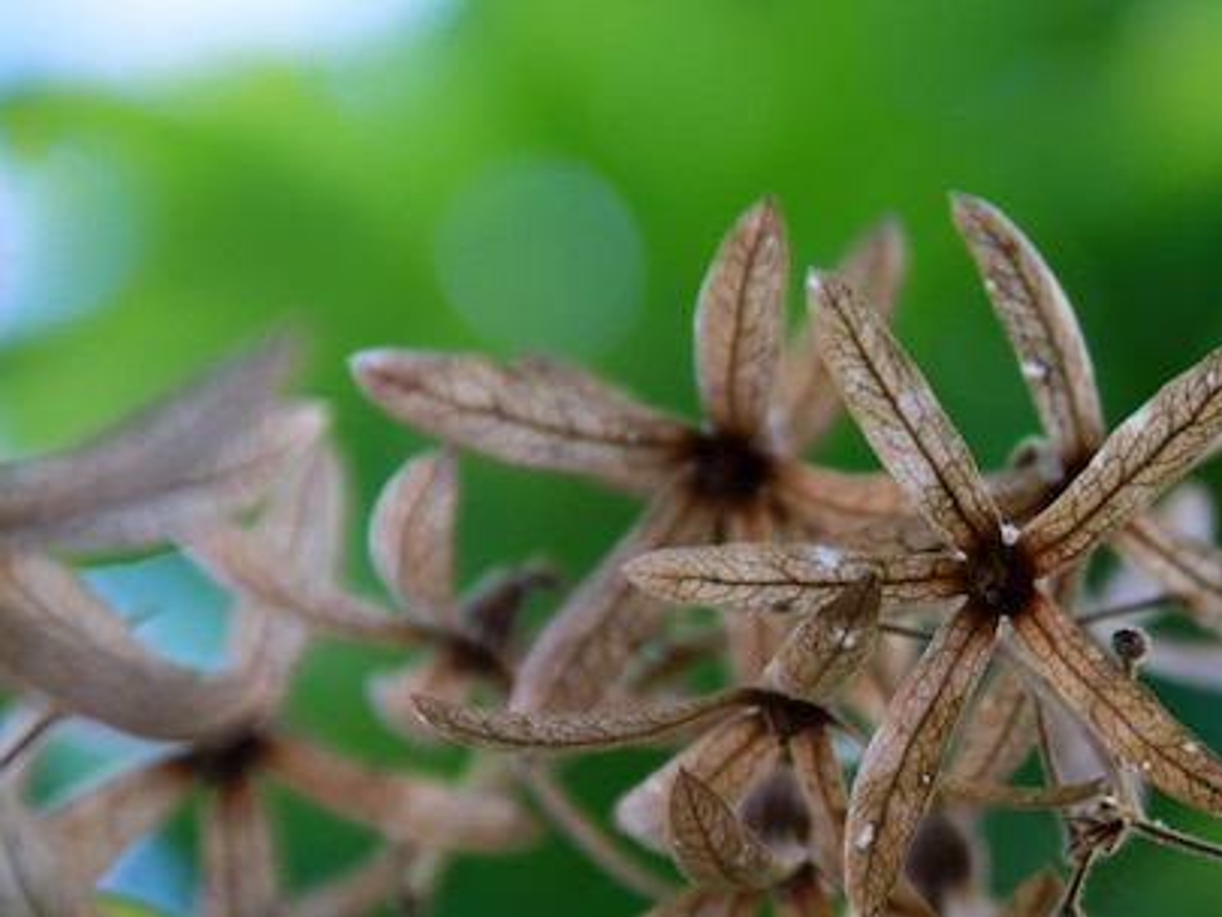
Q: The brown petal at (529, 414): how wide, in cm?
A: 0.6 cm
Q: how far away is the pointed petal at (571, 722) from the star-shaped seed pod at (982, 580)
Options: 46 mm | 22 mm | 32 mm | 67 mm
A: 22 mm
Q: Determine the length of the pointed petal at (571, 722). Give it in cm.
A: 1.6 cm
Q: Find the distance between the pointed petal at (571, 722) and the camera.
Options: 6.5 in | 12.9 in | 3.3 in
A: 6.5 in
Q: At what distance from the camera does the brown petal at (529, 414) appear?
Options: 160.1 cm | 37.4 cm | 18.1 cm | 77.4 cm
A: 18.1 cm
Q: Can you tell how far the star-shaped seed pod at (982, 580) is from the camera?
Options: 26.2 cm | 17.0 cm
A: 17.0 cm
